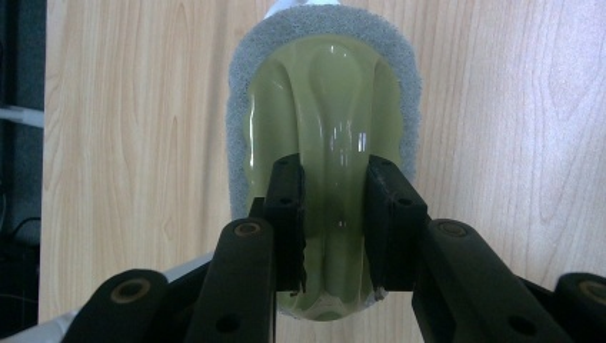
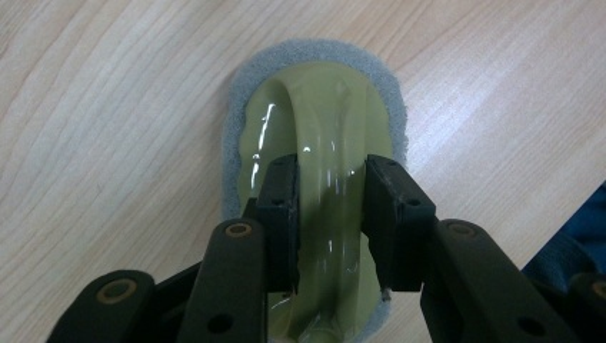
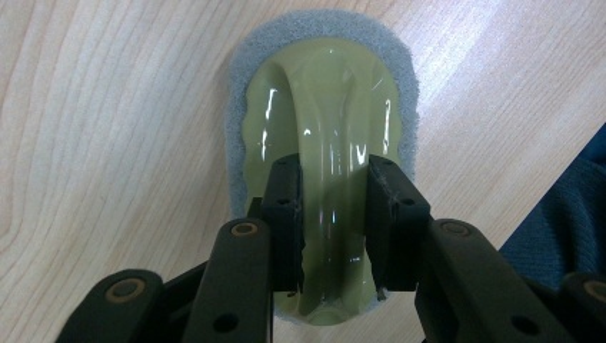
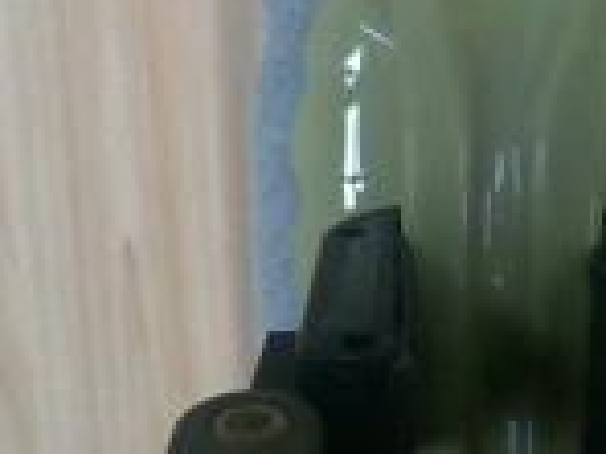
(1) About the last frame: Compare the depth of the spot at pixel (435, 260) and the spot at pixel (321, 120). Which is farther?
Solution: the spot at pixel (321, 120)
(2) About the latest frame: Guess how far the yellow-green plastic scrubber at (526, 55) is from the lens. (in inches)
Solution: 3.8 inches
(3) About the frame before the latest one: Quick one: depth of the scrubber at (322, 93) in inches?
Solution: 3.9 inches
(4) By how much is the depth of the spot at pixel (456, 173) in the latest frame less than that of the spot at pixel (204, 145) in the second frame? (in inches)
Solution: 2.1 inches
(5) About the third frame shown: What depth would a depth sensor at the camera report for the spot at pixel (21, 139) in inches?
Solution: 5.6 inches
